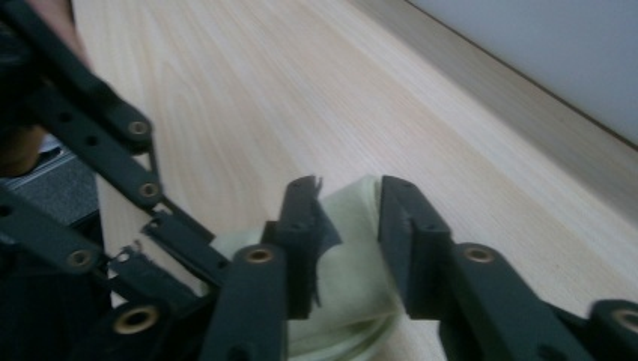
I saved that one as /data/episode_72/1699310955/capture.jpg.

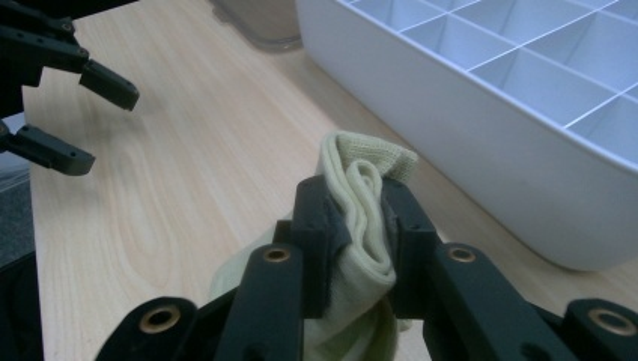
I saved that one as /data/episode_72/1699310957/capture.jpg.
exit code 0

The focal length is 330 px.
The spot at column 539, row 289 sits 17 cm from the camera.
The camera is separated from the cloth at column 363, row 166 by 10 cm.
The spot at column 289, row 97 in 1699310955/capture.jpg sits 21 cm from the camera.
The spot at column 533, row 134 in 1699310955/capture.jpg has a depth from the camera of 16 cm.
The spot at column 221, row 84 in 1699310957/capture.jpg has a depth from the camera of 30 cm.
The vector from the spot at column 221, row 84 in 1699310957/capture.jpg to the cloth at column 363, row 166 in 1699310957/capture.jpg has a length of 24 cm.
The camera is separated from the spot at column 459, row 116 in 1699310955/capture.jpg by 18 cm.
